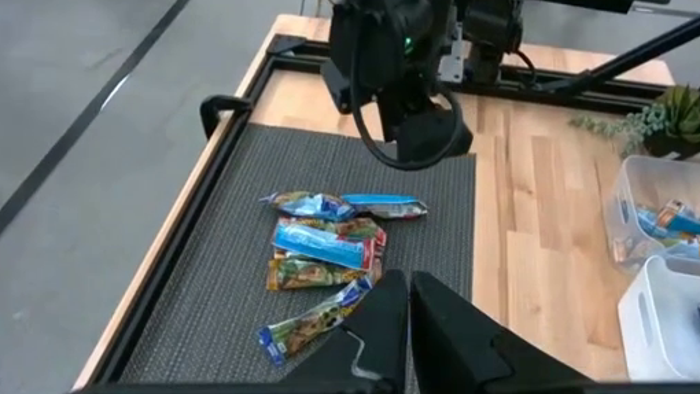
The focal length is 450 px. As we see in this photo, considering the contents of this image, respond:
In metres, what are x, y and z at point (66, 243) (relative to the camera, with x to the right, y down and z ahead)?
(-0.976, 0.162, 1.556)

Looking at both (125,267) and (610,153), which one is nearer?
(610,153)

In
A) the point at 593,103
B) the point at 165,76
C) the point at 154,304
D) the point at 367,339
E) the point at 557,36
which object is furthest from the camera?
the point at 557,36

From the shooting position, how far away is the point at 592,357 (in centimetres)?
47.1

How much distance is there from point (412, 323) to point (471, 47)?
0.73 m

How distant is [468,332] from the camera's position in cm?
7.1

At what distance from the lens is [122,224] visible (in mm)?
1604

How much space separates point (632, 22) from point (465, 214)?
8.350 ft

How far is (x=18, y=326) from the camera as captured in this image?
53.59 inches

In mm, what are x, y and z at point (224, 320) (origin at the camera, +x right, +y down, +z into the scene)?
(-141, 139, 500)

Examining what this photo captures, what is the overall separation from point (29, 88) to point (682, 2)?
3.58m

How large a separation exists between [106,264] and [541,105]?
1414 mm

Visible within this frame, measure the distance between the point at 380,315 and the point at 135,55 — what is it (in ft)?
8.39

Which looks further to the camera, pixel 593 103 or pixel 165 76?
pixel 165 76

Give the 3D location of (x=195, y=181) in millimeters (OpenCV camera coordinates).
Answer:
(-211, -20, 617)

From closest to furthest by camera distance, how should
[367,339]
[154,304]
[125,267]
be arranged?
[367,339] → [154,304] → [125,267]

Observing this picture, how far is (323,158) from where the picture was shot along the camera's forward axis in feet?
2.17

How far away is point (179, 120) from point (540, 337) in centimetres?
182.6

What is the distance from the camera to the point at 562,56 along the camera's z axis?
2.742 feet

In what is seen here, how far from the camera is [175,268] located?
54.2 centimetres

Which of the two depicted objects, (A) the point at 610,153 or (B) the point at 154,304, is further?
(A) the point at 610,153

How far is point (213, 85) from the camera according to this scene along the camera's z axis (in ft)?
6.96

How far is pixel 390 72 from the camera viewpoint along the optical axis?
33.8 cm
